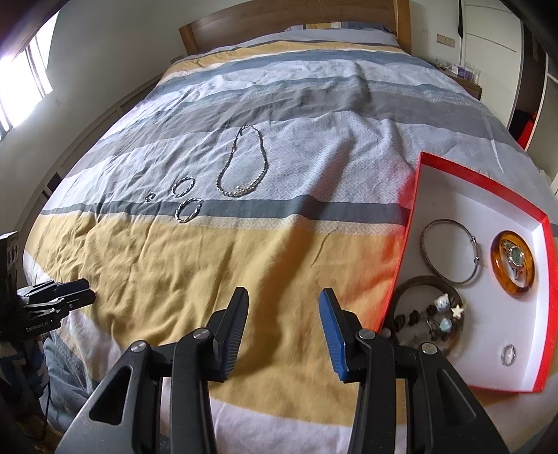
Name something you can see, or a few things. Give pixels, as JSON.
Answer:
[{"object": "small ring", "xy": [150, 198]}, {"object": "bangle", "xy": [450, 253]}, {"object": "bead necklace", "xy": [243, 163]}, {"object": "red tray", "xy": [488, 326]}, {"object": "wooden headboard", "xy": [289, 21]}, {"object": "amber dish", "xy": [513, 263]}]

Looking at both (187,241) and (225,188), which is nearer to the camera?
(187,241)

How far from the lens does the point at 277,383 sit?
138 mm

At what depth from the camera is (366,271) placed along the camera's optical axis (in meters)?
0.17

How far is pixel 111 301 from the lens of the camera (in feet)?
0.64

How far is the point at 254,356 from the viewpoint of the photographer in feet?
0.50

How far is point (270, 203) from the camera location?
0.23 metres

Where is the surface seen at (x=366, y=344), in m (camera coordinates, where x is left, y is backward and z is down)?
(-0.031, -0.069, 0.040)

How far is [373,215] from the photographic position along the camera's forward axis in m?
0.20

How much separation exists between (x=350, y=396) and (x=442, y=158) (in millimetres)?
238

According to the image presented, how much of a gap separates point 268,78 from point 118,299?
26.22 inches

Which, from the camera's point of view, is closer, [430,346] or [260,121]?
[430,346]

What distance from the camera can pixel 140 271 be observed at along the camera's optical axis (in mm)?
218

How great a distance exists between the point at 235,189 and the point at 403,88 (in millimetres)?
473

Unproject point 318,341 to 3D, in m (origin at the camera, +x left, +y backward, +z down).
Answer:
(-0.027, -0.154, 0.080)

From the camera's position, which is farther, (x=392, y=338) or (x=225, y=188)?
(x=225, y=188)

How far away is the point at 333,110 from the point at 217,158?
20.7 centimetres

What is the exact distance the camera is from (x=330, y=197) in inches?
8.51
